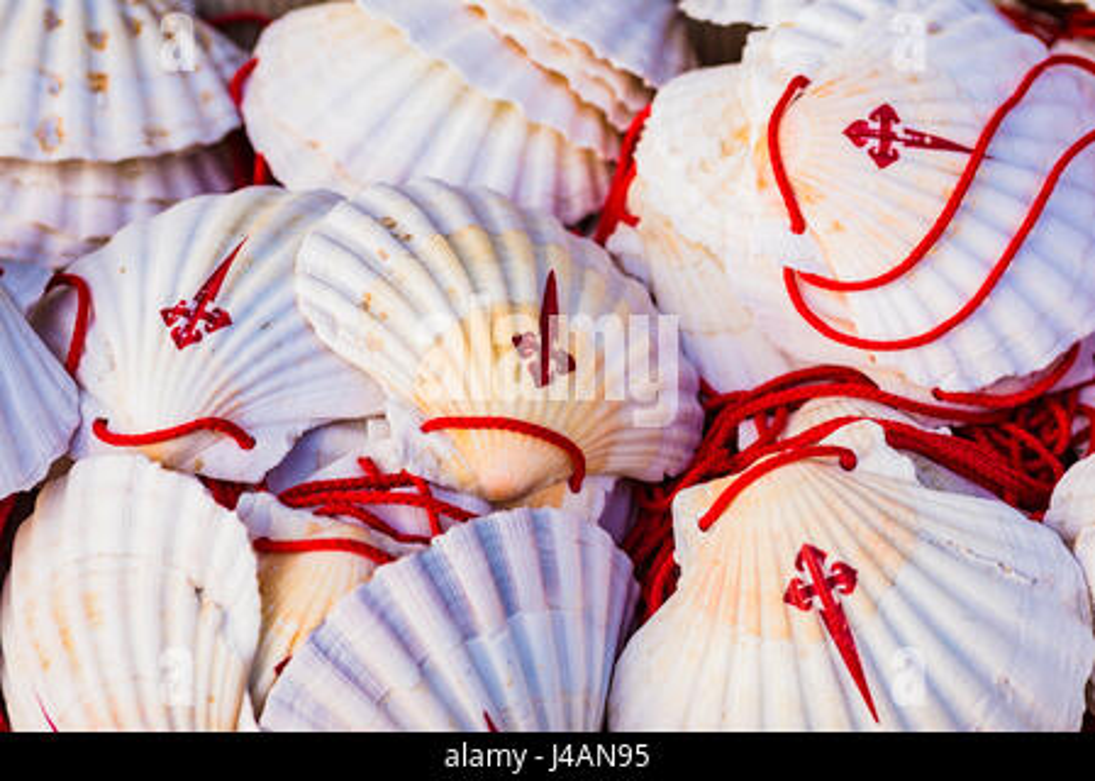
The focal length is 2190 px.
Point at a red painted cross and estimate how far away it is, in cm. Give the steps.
Location: (830, 608)
Edge pixels: (803, 545), (876, 721)
Apparent span = √((876 - 803)² + (721 - 545)²) = 191 px
Real span ≈ 4.8 cm
Depth = focal length · real span / apparent span = 2190 · 4.8 / 191 = 55.0 cm
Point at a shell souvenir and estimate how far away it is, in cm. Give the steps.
Location: (498, 338)
Edge pixels: (318, 230), (688, 455)
Apparent span = √((688 - 318)² + (455 - 230)²) = 433 px
Real span ≈ 12.1 cm
Depth = focal length · real span / apparent span = 2190 · 12.1 / 433 = 61.2 cm
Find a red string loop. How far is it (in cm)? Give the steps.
Location: (518, 430)
Edge pixels: (428, 421), (584, 460)
Apparent span = √((584 - 428)² + (460 - 421)²) = 161 px
Real span ≈ 4.4 cm
Depth = focal length · real span / apparent span = 2190 · 4.4 / 161 = 59.9 cm
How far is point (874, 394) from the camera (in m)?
0.62
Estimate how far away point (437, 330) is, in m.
0.60
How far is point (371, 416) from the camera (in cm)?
62.7
